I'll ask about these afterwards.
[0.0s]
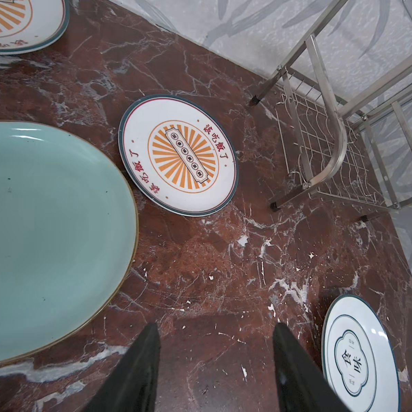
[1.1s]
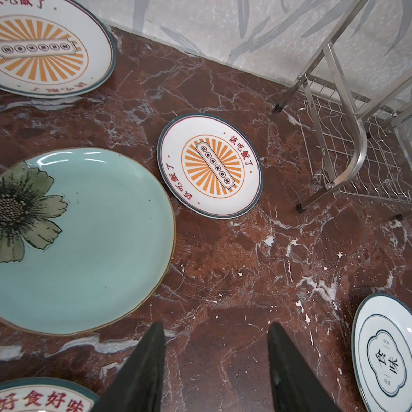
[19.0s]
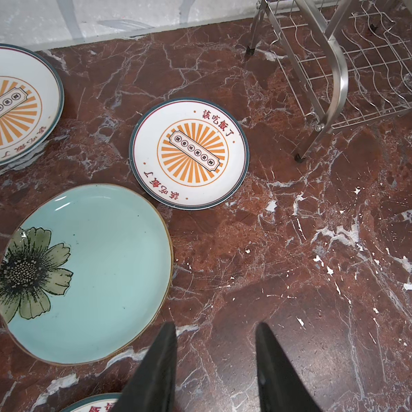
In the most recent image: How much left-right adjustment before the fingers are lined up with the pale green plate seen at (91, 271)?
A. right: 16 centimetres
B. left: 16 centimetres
B
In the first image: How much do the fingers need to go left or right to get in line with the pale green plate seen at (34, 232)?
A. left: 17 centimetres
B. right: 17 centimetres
A
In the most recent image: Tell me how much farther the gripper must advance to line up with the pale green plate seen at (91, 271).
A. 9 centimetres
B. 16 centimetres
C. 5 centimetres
B
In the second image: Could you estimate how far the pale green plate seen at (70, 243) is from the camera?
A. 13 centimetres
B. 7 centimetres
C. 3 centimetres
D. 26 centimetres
D
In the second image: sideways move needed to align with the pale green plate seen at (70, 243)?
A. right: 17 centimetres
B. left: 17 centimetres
B
